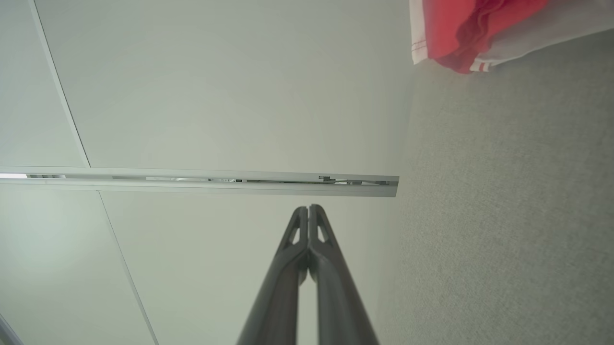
- the surface at <430, 155> distance from viewpoint (mm): 308
- which farther the surface at <245, 51> or the surface at <176, 188>: surface at <176, 188>
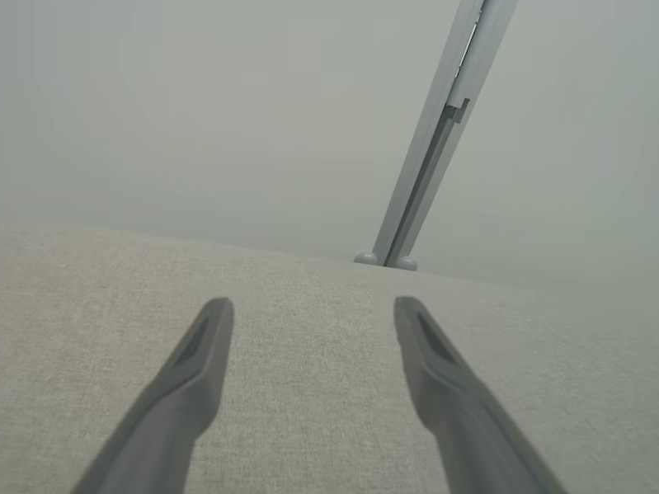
- the surface at <30, 485> distance from viewpoint (mm): 133
- which farther the surface at <521, 42> or the surface at <35, 416>: surface at <521, 42>
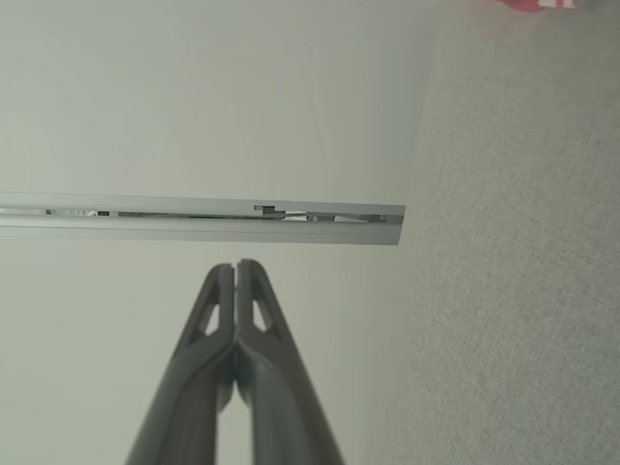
- the surface at <230, 177> distance from viewpoint (mm): 647
- which farther the surface at <342, 99> or the surface at <140, 3>: surface at <342, 99>
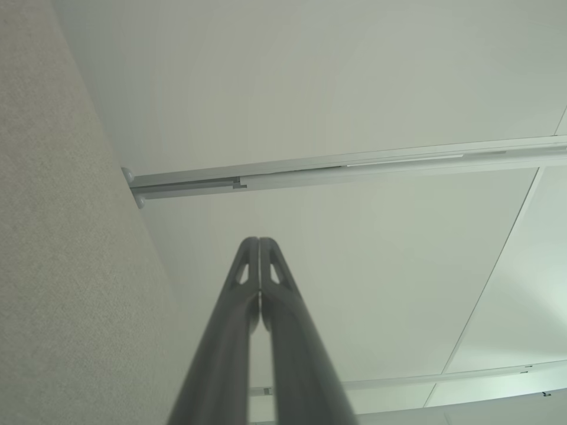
- the surface at <42, 72> distance from viewpoint (mm): 208
- which farther the surface at <81, 90> or the surface at <375, 199>: surface at <375, 199>
